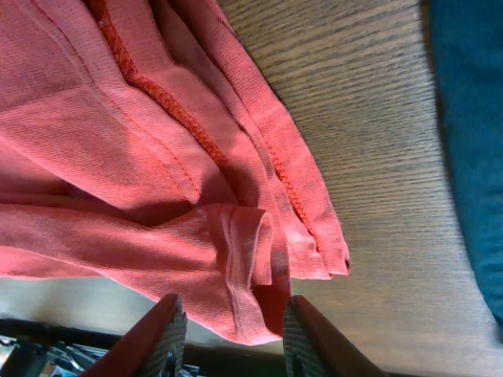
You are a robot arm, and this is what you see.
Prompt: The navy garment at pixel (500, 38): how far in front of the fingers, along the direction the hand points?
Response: 1.0 cm

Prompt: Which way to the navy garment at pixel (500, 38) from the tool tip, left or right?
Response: right

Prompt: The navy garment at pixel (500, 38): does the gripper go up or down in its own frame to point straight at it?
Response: up

